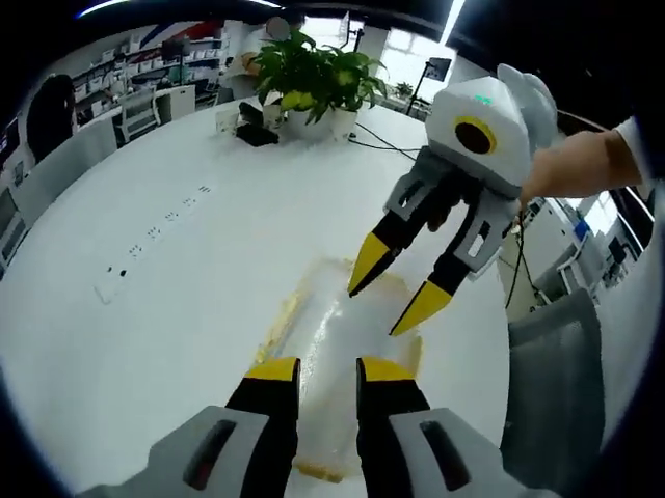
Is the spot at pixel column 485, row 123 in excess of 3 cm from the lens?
yes

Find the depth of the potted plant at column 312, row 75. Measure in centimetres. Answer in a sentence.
The camera is 39.1 cm from the potted plant at column 312, row 75.

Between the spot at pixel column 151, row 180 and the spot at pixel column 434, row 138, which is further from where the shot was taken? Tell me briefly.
Looks like the spot at pixel column 151, row 180.

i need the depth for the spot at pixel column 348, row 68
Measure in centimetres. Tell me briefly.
38.4 cm.

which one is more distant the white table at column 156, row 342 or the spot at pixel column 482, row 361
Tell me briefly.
Probably the spot at pixel column 482, row 361.

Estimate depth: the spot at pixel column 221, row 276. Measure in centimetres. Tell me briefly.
24.4 cm from the camera.

